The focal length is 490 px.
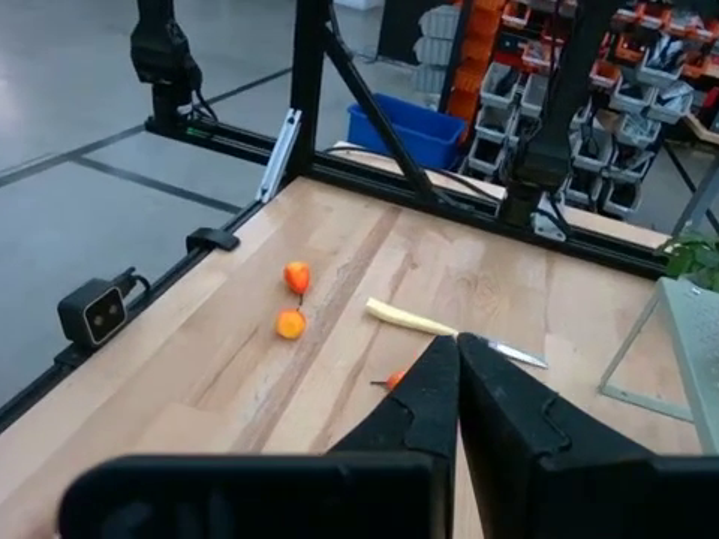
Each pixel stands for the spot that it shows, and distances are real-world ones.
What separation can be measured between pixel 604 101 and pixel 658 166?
2095 mm

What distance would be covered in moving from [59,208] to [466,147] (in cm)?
186.7

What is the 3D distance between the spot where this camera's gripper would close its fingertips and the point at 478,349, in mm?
14

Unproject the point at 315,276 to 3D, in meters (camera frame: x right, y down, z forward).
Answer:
(-0.052, 0.008, 0.603)

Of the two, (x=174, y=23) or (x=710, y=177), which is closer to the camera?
(x=174, y=23)

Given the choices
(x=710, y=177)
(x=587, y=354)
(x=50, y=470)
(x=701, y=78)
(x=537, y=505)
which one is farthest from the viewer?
(x=710, y=177)

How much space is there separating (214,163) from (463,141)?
1.304m

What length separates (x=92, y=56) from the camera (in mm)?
3658

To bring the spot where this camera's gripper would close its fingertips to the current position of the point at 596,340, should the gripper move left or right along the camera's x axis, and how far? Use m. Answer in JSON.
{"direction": "right", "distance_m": 0.272}

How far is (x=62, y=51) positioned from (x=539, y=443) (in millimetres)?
4407

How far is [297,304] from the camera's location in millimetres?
555

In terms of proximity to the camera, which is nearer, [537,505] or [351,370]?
[537,505]

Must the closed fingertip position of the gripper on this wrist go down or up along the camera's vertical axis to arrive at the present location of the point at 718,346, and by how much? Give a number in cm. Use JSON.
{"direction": "down", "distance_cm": 4.1}

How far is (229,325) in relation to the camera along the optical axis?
515 millimetres

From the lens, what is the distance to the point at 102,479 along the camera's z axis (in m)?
0.037

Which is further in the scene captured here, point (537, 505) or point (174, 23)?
point (174, 23)

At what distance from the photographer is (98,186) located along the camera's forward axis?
2.261 metres

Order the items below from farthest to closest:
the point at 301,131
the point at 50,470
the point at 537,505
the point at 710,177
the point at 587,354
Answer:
the point at 710,177 > the point at 301,131 > the point at 587,354 > the point at 50,470 > the point at 537,505

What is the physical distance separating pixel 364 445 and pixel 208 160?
274.3 cm

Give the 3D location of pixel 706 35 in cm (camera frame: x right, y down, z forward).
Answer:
(136.7, -92.7, 178.1)

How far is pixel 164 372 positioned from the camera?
0.458m

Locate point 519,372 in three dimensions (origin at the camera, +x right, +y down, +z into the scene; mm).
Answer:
(28, 18, 82)

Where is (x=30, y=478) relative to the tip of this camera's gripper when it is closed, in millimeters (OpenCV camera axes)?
(-257, 132, 262)

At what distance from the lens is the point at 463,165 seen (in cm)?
239.8

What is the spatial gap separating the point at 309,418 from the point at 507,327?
0.268m

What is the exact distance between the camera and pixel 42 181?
7.311ft

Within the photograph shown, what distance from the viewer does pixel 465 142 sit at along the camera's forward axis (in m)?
2.512
